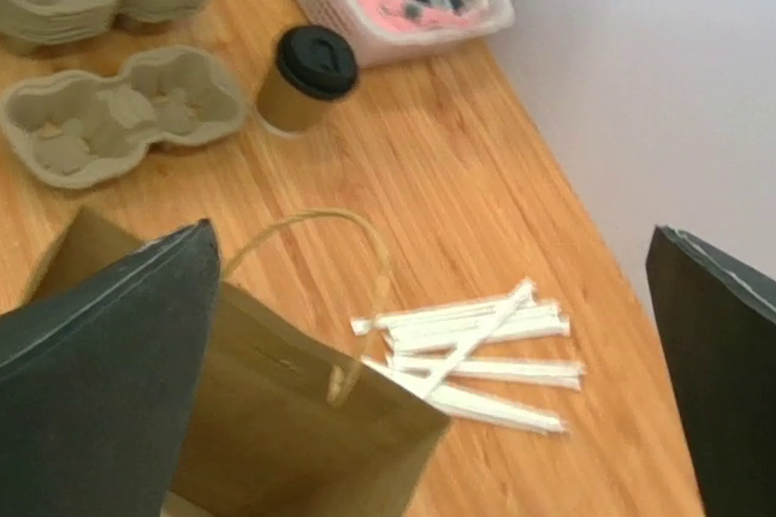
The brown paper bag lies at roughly 0.441 metres from the camera.
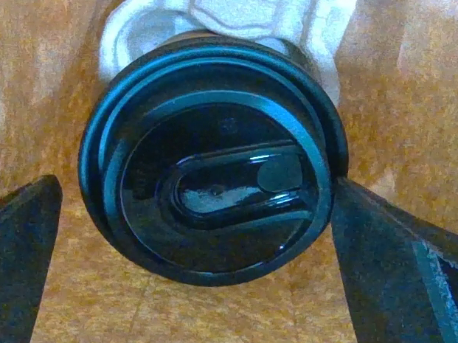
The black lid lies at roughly 0.139 metres from the camera.
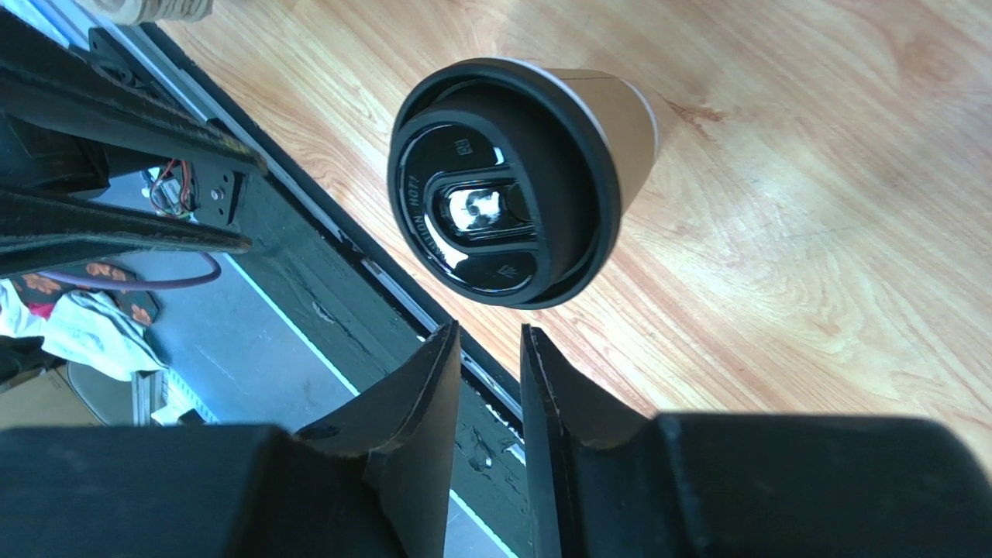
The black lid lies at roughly 0.154 metres from the camera.
